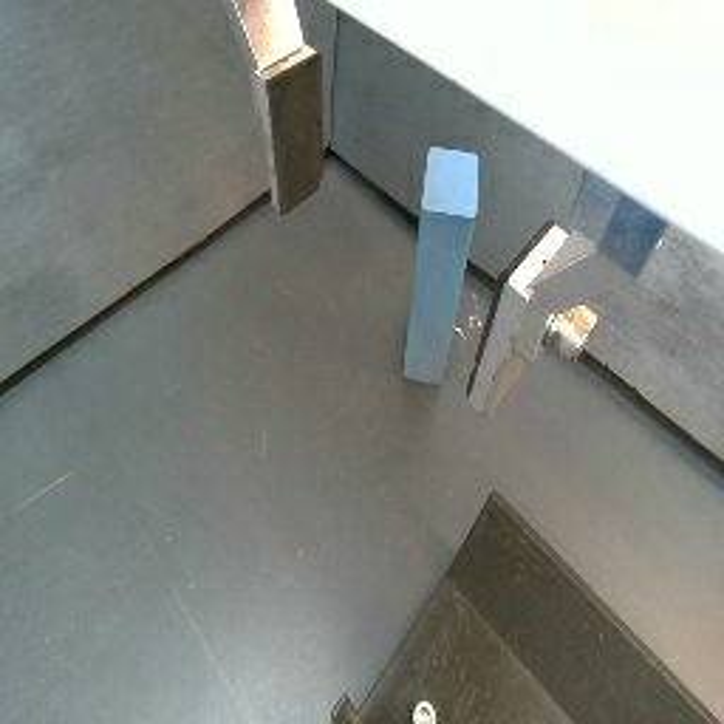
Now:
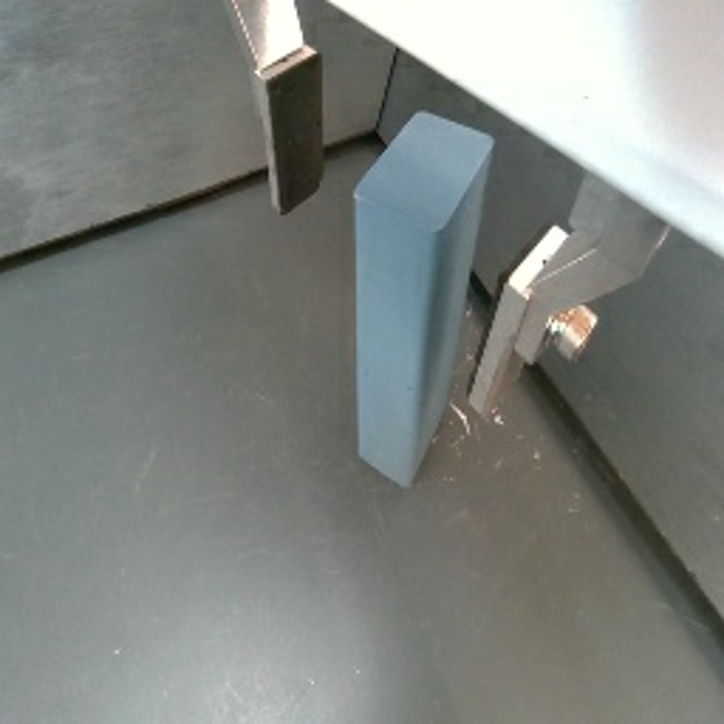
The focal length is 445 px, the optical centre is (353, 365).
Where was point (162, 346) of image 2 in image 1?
[234, 358]
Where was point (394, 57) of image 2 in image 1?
[333, 86]
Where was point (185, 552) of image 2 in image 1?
[317, 480]
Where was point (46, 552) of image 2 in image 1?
[219, 523]
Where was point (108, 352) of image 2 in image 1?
[192, 378]
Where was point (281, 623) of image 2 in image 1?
[397, 491]
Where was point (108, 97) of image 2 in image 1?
[126, 177]
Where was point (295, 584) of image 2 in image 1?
[396, 466]
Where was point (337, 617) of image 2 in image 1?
[429, 472]
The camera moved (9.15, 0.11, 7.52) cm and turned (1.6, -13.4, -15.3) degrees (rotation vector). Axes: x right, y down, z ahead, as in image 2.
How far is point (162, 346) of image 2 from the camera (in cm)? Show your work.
Same point in image 1: (234, 358)
Lens distortion: small
With the camera's turn undone = (234, 358) rotated by (-1.6, 13.4, 15.3) degrees = (344, 354)
Shift in x = 344 − 162 = 182 px
Pixels from centre = 344 − 353 = -9 px
Depth = (focal length × move right − pixels from centre × move ahead) / shift = (445 × 9.15 − (-9) × 7.52) / 182 = (4071.75 − (-67.68)) / 182 = 4139.43 / 182 = 22.7 cm
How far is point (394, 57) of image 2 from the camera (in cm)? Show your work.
Same point in image 1: (333, 86)
Lens distortion: small, but non-square pixels can throw off triangulation
Depth ≈ 30.8 cm
